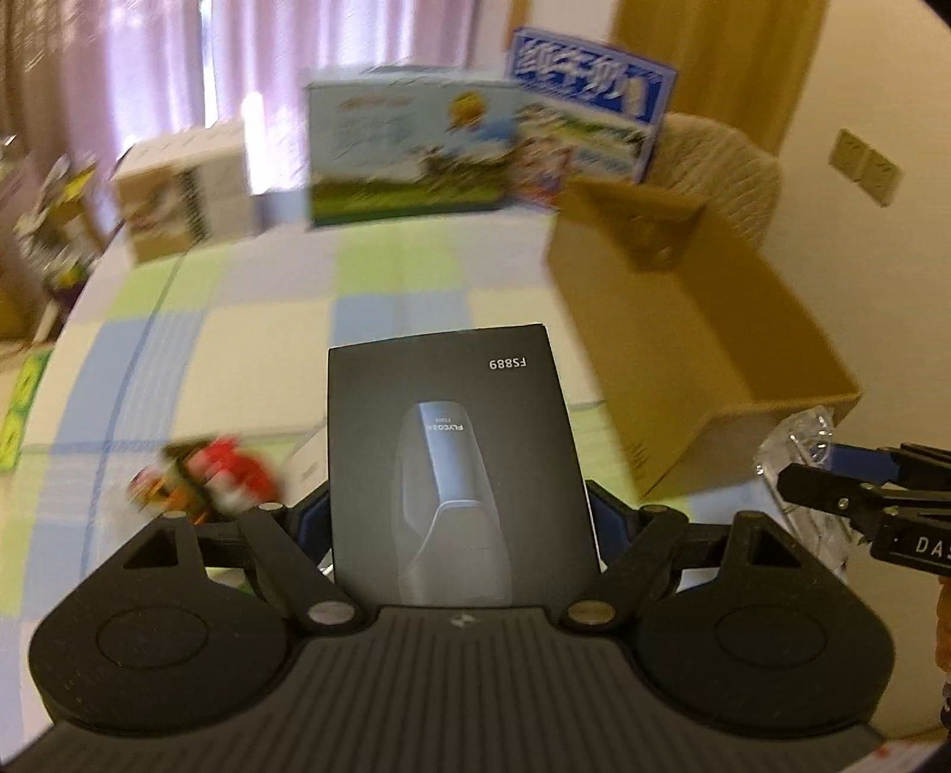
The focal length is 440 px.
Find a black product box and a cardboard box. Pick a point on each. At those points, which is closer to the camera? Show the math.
Black product box: pixel (460, 500), depth ≈ 12.0 cm
Cardboard box: pixel (701, 347), depth ≈ 48.5 cm
Compare the depths: 12.0 < 48.5
Closer to the camera: black product box
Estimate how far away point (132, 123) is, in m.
0.974
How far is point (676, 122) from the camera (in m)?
0.601
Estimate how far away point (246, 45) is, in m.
0.944
